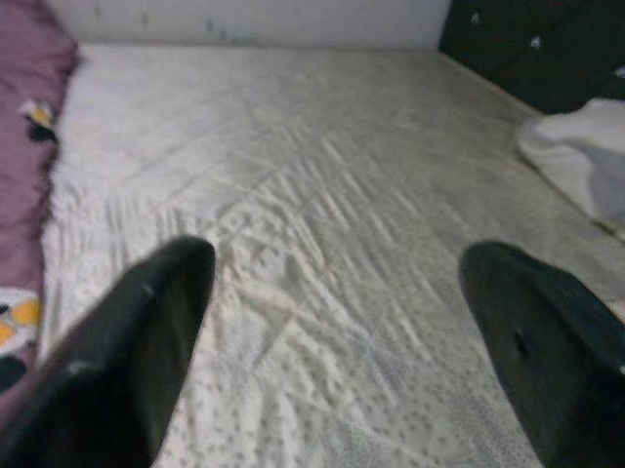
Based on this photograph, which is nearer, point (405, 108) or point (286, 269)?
point (286, 269)

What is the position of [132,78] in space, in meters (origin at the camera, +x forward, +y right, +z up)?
(0.987, -0.458, 0.387)

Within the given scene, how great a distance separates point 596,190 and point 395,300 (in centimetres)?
51.1

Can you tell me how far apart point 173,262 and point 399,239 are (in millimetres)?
589

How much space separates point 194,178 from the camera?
70.4cm

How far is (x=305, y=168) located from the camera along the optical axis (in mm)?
774

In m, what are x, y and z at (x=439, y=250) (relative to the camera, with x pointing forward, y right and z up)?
(0.640, 0.200, -0.027)

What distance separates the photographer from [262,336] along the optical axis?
1.566 ft

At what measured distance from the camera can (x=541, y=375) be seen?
71 mm

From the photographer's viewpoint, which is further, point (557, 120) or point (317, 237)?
point (557, 120)

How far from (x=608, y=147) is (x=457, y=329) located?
526mm

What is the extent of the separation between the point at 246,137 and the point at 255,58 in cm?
51.2

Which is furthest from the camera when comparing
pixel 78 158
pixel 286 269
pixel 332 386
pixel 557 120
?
pixel 557 120

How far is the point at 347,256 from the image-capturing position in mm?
599

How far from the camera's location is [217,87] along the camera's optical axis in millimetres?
1012

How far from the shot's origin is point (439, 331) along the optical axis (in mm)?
514

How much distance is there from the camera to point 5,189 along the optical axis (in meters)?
0.596

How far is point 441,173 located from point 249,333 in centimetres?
55.4

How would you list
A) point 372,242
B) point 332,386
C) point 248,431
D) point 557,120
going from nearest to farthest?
point 248,431
point 332,386
point 372,242
point 557,120

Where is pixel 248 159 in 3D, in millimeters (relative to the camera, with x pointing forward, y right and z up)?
(773, -131, 144)

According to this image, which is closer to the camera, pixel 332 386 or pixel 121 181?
pixel 332 386

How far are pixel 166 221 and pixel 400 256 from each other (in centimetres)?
36.6

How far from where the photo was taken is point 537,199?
2.666 feet
